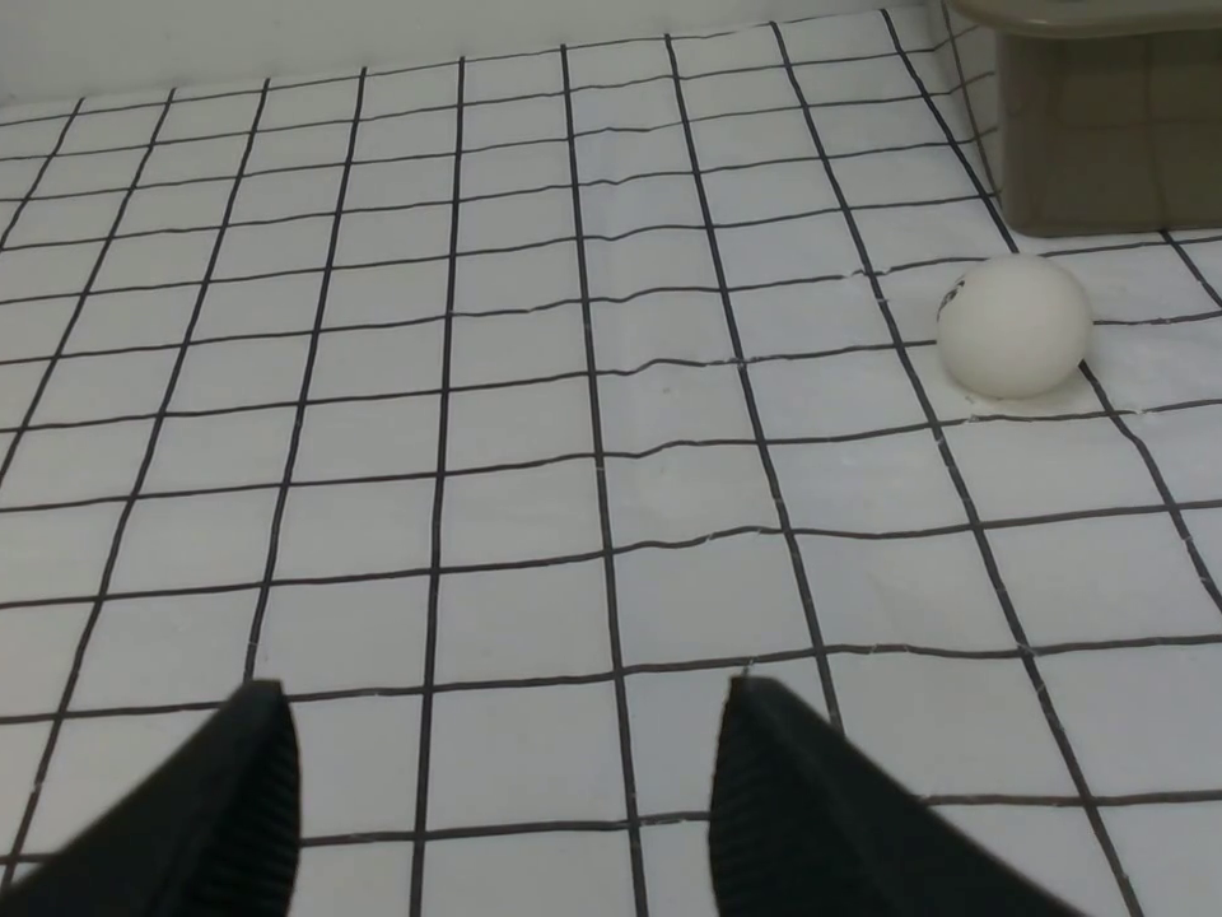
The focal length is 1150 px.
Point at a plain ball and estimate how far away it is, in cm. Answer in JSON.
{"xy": [1016, 316], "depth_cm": 31.3}
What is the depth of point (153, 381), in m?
0.391
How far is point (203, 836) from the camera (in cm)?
8.4
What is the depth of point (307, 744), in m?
0.279
